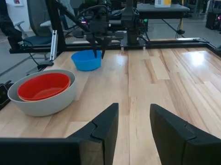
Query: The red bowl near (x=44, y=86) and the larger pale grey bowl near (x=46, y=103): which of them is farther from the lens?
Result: I'd go with the red bowl.
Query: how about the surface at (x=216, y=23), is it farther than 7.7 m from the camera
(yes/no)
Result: No.
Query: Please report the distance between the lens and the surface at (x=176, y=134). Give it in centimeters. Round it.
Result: It's 6 cm away.
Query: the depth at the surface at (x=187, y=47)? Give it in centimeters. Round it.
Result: Looks like 70 cm.
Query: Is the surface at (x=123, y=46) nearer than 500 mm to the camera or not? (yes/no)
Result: No.
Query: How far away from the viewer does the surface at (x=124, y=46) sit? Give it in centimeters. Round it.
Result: Depth: 73 cm.
